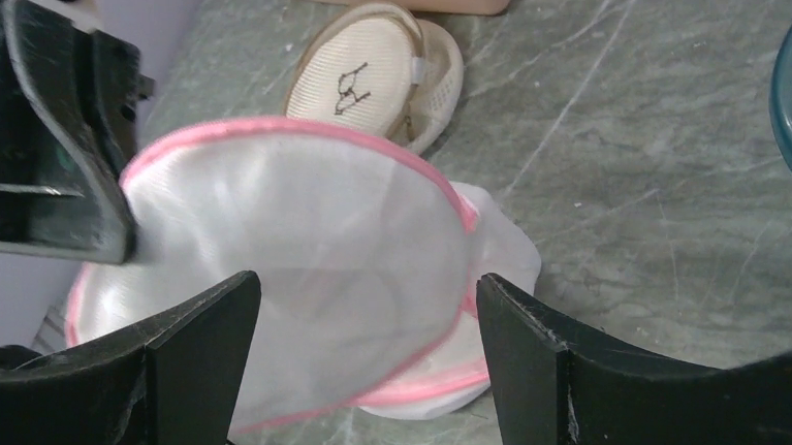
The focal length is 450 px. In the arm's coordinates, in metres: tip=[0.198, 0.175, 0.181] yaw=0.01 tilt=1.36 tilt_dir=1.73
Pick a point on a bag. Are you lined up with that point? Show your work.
Bag: at (301, 237)
Where the gripper would land if lowered vertically: (388, 290)
Error right in the image ≈ -0.012 m
Error up in the image ≈ 0.010 m
Image right, in the arm's axes = (cos(yaw), sin(yaw)) = (cos(0.01), sin(0.01)) = (1.000, 0.010)
Image up, in the arm's axes = (-sin(yaw), cos(yaw)) = (-0.010, 1.000)
Move = error right × image right + error up × image up = -0.012 × (1.000, 0.010) + 0.010 × (-0.010, 1.000) = (-0.012, 0.010) m
New position = tip + move = (0.198, 0.175) + (-0.012, 0.010) = (0.186, 0.185) m
Length of the move = √((-0.012)² + 0.010²) = 0.016 m
Lined up (within 0.02 m)? 0.016 < 0.02, so yes
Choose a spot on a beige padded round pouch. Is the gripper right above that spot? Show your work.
Beige padded round pouch: at (373, 72)
Where the gripper would land if lowered vertically: (388, 290)
Error right in the image ≈ -0.099 m
Error up in the image ≈ 0.250 m
Image right, in the arm's axes = (cos(yaw), sin(yaw)) = (cos(0.01), sin(0.01)) = (1.000, 0.010)
Image up, in the arm's axes = (-sin(yaw), cos(yaw)) = (-0.010, 1.000)
Move = error right × image right + error up × image up = -0.099 × (1.000, 0.010) + 0.250 × (-0.010, 1.000) = (-0.102, 0.249) m
New position = tip + move = (0.198, 0.175) + (-0.102, 0.249) = (0.096, 0.424) m
Length of the move = √((-0.102)² + 0.249²) = 0.269 m
Lined up (within 0.02 m)? 0.269 ≥ 0.02, so no
